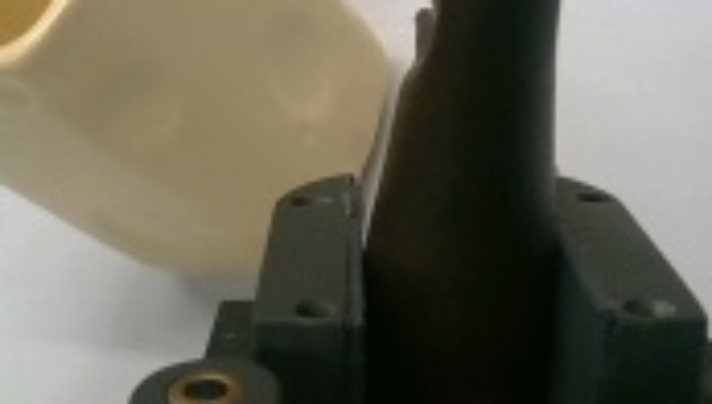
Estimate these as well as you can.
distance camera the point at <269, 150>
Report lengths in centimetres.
22.5 centimeters

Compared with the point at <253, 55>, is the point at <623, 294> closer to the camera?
yes

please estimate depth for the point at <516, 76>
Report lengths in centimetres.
8.6 centimeters

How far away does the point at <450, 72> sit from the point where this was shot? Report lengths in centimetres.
8.6 centimeters

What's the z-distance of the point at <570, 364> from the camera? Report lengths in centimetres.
8.5 centimeters

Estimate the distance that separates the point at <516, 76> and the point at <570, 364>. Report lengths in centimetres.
2.8 centimeters

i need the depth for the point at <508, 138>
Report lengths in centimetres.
8.7 centimeters

